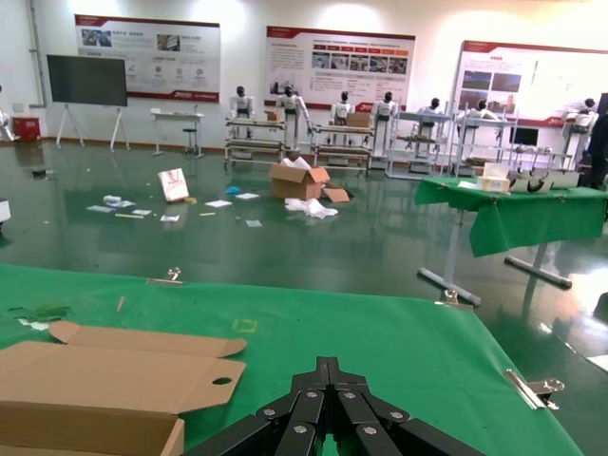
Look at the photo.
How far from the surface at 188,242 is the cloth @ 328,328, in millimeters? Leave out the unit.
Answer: 2504
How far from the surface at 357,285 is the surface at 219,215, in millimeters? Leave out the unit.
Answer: 1681
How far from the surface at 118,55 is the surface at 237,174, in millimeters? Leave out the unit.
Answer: 2499
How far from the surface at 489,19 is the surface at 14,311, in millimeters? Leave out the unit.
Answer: 6298
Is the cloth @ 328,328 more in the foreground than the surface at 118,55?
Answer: Yes
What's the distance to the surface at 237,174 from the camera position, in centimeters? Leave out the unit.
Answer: 523.4
